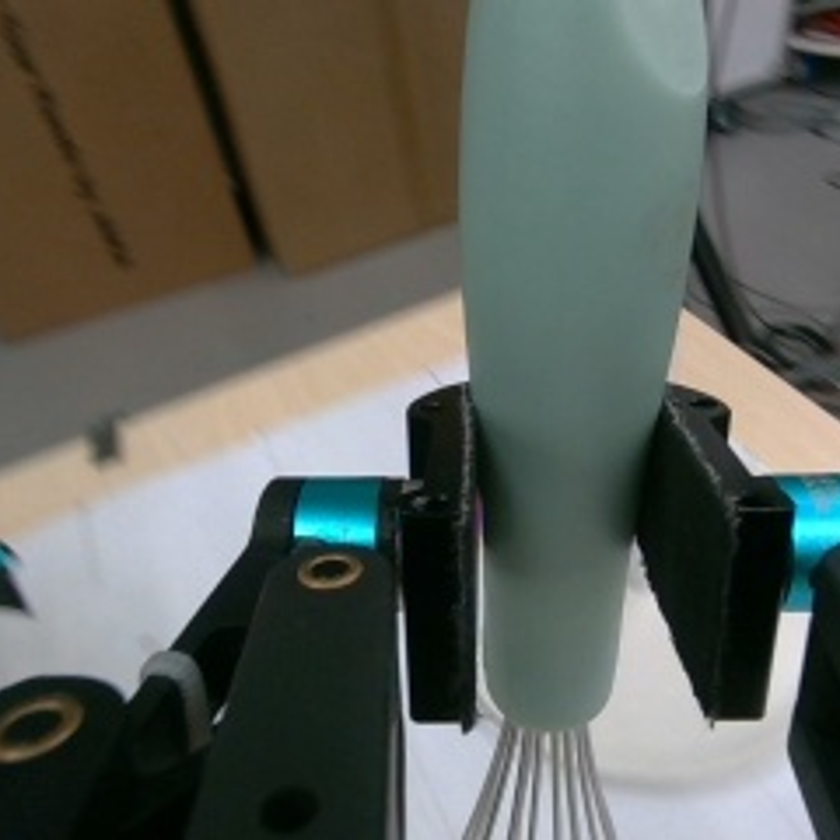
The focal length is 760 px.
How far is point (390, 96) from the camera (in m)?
1.78
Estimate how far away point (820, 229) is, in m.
1.87
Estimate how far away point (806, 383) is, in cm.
141.2
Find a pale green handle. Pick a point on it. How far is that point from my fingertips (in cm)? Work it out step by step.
Where the fingertips would meet: at (543, 463), depth ≈ 11.2 cm
Pale green handle: at (589, 68), depth ≈ 6.9 cm
Ahead = object depth - fingertip depth = 6.9 - 11.2 = -4.3 cm
Right of the fingertips ≈ 0.1 cm
Down from the fingertips ≈ -3.9 cm
Distance = √(ahead² + right² + down²) = √((-4.3)² + 0.1² + (-3.9)²) = 5.8 cm
